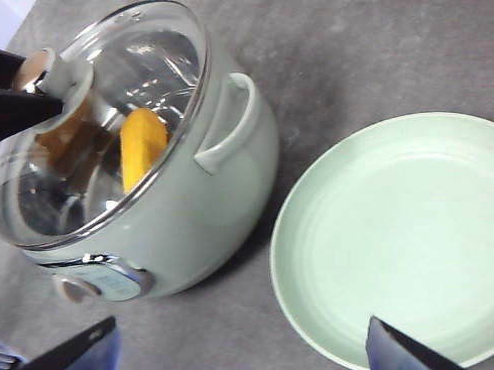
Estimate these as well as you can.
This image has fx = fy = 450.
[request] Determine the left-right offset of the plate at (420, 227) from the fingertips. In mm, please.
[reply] right by 130 mm
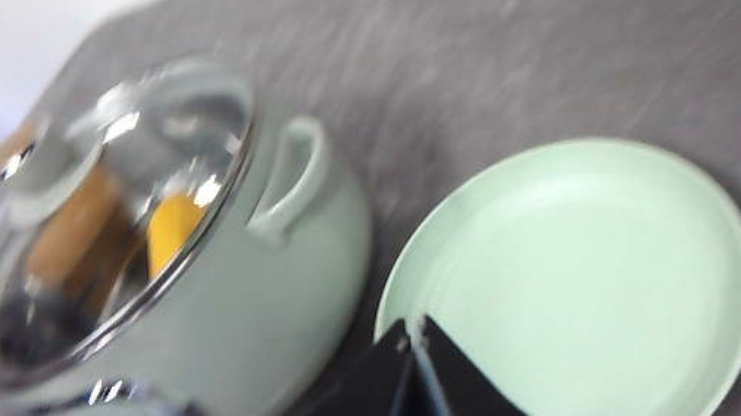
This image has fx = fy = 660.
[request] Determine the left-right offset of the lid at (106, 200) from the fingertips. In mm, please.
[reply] left by 228 mm
